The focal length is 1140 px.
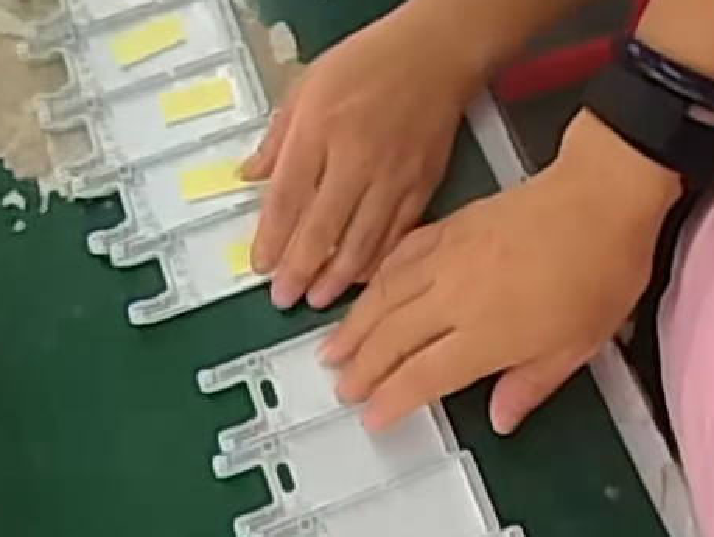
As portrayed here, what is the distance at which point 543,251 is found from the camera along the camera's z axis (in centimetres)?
45.3

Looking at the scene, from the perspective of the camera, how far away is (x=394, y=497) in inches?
20.52

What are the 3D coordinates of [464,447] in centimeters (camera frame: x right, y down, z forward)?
(4.9, 8.2, 52.1)

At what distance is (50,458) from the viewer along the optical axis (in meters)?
0.540

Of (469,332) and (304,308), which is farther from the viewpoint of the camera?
(304,308)

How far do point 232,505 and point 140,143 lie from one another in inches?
7.16

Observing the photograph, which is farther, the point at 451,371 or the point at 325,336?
the point at 325,336

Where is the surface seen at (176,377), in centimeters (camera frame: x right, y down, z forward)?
(-8.4, 5.1, 54.1)

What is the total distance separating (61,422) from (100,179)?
117mm

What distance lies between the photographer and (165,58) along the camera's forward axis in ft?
1.904

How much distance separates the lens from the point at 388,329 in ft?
1.637

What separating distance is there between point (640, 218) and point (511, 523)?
0.157 m

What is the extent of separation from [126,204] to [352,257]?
0.386 ft

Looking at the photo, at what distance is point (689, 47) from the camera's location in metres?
0.412

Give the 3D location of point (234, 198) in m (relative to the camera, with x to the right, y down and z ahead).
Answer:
(-0.059, -0.034, 0.559)

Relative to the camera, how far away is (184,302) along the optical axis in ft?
1.800

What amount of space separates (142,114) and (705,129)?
0.285 meters

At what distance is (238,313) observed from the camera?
1.796 feet

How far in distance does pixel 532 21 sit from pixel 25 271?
0.271 metres

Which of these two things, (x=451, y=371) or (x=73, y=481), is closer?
(x=451, y=371)

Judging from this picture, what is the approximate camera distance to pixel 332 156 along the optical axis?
50.4 centimetres
